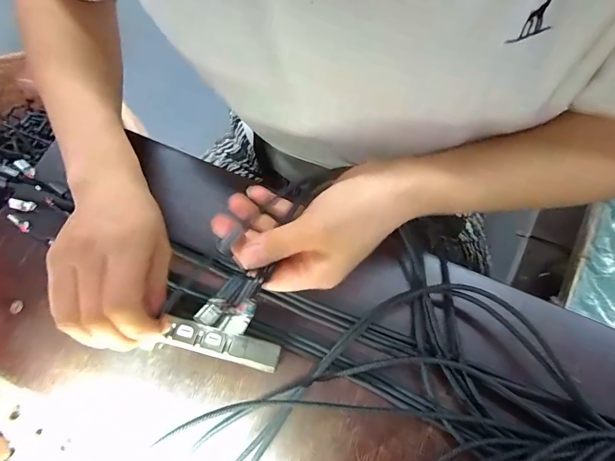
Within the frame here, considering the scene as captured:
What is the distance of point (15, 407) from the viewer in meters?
0.27

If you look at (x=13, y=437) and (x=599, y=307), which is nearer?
(x=13, y=437)

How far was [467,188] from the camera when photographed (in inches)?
9.24

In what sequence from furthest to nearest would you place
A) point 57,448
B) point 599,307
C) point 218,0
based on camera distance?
1. point 599,307
2. point 57,448
3. point 218,0

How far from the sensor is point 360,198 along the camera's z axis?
0.22 m

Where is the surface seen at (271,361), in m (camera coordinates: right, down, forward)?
(-0.026, 0.094, 0.255)

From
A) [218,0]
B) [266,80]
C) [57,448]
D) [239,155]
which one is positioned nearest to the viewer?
[218,0]

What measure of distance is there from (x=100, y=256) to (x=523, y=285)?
2.308 feet

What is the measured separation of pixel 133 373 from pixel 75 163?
164 mm

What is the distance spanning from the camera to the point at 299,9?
19.6cm

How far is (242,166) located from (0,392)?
1.163ft

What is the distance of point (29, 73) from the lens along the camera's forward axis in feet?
1.98

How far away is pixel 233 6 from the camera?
0.651 ft

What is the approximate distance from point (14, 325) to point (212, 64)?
0.860 feet

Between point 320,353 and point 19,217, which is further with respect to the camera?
point 19,217

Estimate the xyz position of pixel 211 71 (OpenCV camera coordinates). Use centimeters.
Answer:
(-6.7, -10.9, 24.4)

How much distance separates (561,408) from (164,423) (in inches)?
11.04

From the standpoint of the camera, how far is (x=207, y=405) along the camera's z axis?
261mm

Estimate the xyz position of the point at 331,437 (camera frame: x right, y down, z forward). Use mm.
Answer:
(17, 147, 255)

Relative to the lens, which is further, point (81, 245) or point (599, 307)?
point (599, 307)

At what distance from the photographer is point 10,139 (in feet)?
1.51

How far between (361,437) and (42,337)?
26.0cm

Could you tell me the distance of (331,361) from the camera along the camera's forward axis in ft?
0.85
